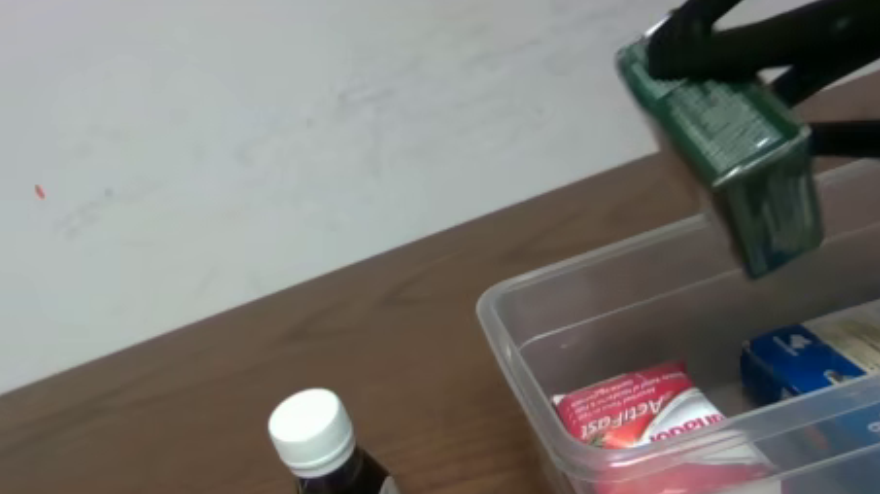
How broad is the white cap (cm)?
2.9
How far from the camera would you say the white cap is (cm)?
23.8
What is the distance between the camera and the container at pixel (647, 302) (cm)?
31.4
